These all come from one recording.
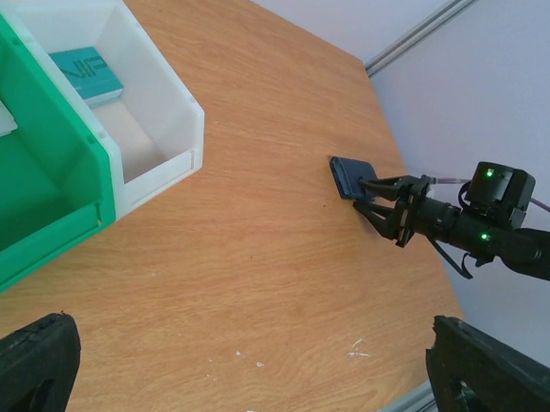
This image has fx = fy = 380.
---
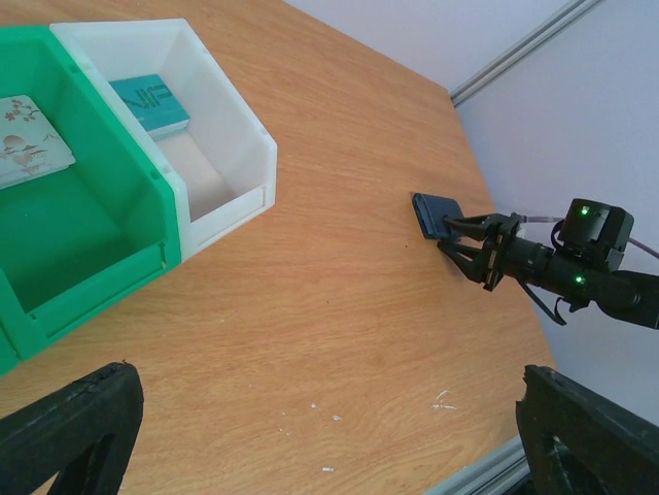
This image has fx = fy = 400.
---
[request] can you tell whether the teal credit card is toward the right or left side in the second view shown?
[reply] Left.
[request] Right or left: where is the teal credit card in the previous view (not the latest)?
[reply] Left.
